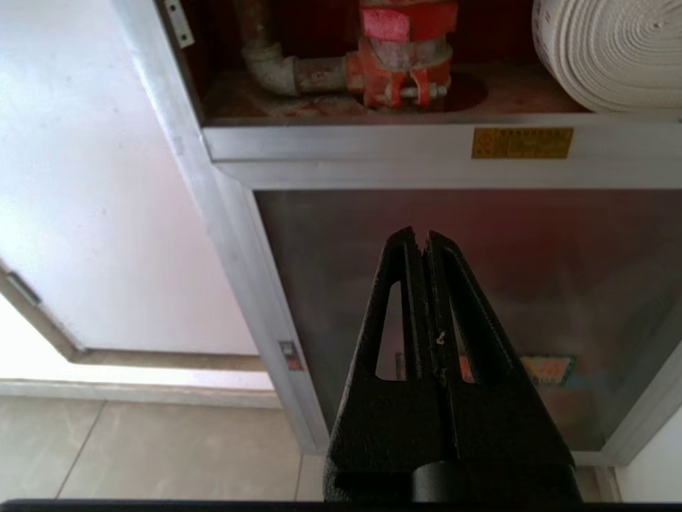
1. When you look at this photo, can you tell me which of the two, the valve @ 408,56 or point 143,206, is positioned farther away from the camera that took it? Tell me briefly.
That's point 143,206.
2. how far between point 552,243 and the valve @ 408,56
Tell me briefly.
About 266 millimetres, straight-line.
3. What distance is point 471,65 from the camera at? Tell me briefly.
526 millimetres from the camera.
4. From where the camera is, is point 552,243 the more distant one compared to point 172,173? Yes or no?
no
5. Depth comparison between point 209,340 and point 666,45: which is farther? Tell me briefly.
I think point 209,340.
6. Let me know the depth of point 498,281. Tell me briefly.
578 millimetres or so.
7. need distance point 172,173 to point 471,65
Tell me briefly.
I'd say 524 millimetres.
